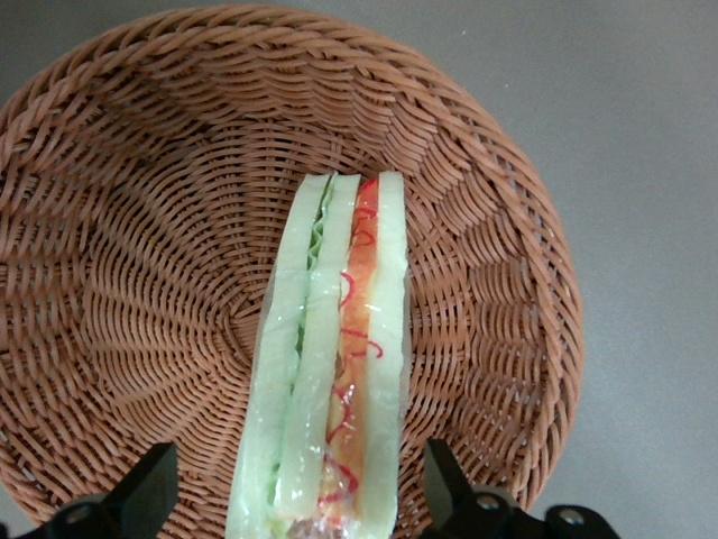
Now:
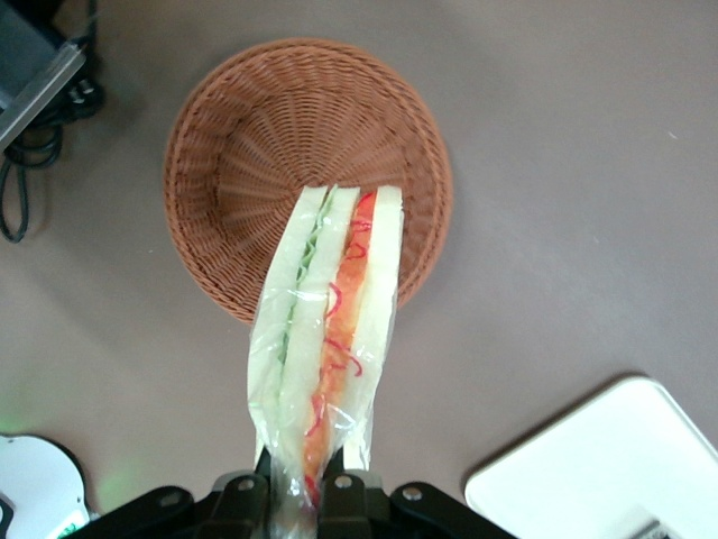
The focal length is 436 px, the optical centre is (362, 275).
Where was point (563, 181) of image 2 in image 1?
out of view
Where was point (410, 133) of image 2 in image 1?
[498, 253]
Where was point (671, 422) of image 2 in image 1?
out of view
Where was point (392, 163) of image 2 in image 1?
[441, 296]
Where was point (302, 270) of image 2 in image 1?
moved
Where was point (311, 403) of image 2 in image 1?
moved
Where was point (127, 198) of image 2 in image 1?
out of view
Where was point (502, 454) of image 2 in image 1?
out of view
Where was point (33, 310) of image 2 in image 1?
out of view
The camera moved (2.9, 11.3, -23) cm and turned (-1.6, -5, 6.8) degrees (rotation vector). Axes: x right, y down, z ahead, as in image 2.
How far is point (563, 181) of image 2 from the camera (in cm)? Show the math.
Match in image 1: out of view, so can't triangulate
Depth by eye ≈ 44.2 cm
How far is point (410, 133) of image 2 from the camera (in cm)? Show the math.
Match in image 1: (498, 253)
Lens distortion: small
Without the rotation = (498, 253) rotated by (1.6, 5, -6.8) degrees = (537, 221)
Parallax in x = 537 - 410 = 127 px
Pixels from centre = 537 - 362 = 175 px
Depth = (focal length · move right - pixels from centre · move ahead) / parallax = (436 · 2.9 - 175 · (-23)) / 127 = (1264.4 - (-4025)) / 127 = 5289.4 / 127 = 41.6 cm
